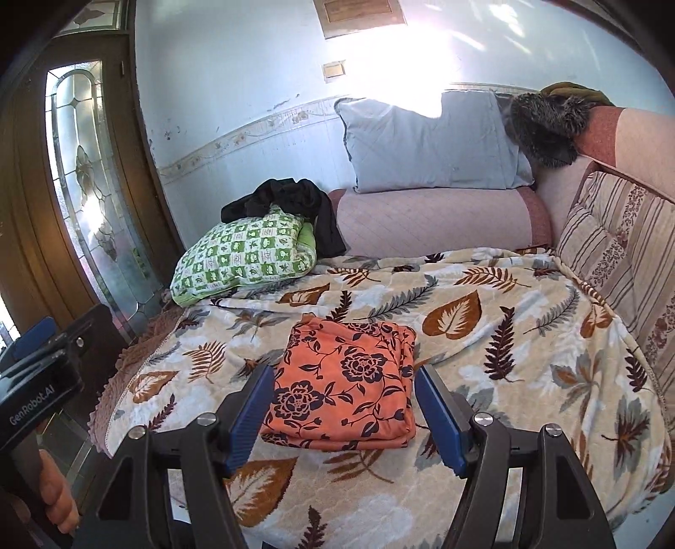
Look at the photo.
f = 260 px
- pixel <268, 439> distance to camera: 347 millimeters.
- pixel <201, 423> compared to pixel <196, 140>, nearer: Pixel <201, 423>.
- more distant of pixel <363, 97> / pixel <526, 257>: Pixel <363, 97>.
